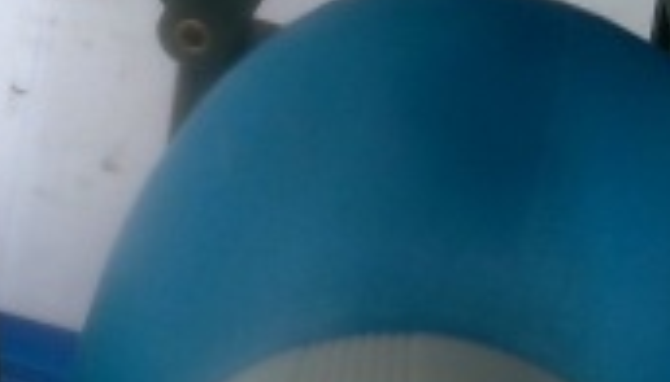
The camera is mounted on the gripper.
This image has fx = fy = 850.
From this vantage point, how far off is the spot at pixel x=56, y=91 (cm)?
From the lens, the spot at pixel x=56, y=91 is about 35.3 cm away.

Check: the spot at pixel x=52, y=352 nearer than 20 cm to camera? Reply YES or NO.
NO

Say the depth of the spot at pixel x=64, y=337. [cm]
The range from the camera to the spot at pixel x=64, y=337 is 37.0 cm.

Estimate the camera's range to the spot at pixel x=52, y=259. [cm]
Seen from the camera, the spot at pixel x=52, y=259 lies at a depth of 36.7 cm.

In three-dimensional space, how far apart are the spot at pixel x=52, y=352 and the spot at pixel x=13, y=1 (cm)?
The spot at pixel x=13, y=1 lies at a distance from the spot at pixel x=52, y=352 of about 15.1 cm.

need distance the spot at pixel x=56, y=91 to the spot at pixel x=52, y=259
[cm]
Going straight from the spot at pixel x=56, y=91 to the spot at pixel x=52, y=259 covers 7.4 cm.

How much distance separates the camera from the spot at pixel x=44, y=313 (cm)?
The spot at pixel x=44, y=313 sits 37.3 cm from the camera.

